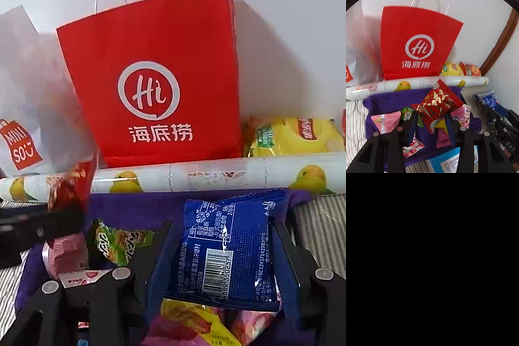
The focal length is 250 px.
Query: Compared with the point at column 208, row 291, is the fruit-printed roll located at column 258, row 174 closer to the camera?
Result: nope
Query: Of the blue snack packet located at column 227, row 243 and the red paper bag located at column 154, row 84, which sits deeper in the scene?
Result: the red paper bag
Query: Am I right that the point at column 148, row 22 is closer to the camera than the point at column 99, row 126, or not?
Result: yep
Query: Compare the depth of the point at column 252, row 75 and the point at column 163, row 110; which is closer to the camera?
Result: the point at column 163, row 110
Query: Any idea how far the red paper bag located at column 154, row 84 is from the blue snack packet located at column 227, row 243, in centimetres?
Result: 24.2 centimetres
Query: how far is it the fruit-printed roll located at column 258, row 174 to the point at column 327, row 113
[centimetres]
Result: 22.5 centimetres
Query: Tell me the distance from the viewpoint to the point at column 113, row 138. [centimetres]
Result: 37.3 centimetres
Query: What's the distance from my viewpoint to the point at column 327, row 113, in centimetres?
Result: 38.0 centimetres
